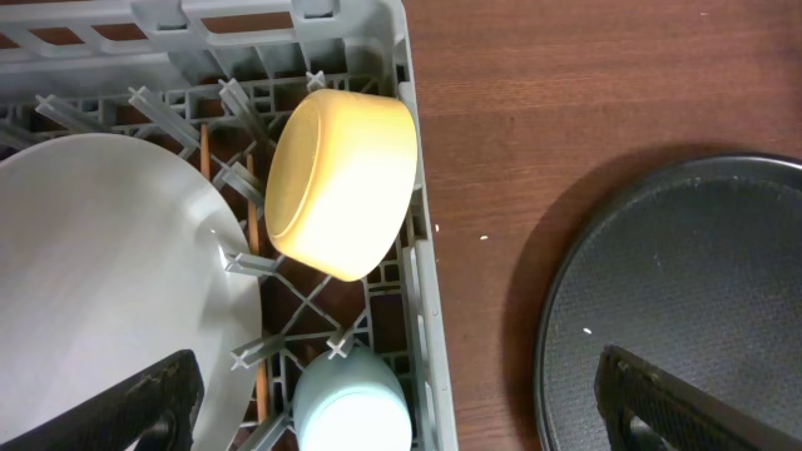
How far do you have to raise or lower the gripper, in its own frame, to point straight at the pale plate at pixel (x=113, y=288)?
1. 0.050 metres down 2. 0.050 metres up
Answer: 1
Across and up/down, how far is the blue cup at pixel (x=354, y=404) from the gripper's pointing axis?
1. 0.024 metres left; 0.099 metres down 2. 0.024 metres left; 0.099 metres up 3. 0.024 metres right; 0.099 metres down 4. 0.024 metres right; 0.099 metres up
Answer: 1
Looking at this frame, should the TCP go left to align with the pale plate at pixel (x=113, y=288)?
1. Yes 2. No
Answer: 1
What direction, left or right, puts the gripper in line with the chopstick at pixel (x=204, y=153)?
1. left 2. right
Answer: 1
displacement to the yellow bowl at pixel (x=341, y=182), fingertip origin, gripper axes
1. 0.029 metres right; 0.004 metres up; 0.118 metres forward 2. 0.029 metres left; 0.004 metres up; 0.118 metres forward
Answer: 2
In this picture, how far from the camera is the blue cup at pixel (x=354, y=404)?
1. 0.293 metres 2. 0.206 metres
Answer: 2
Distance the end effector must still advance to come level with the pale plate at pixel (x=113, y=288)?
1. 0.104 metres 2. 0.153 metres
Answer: 1
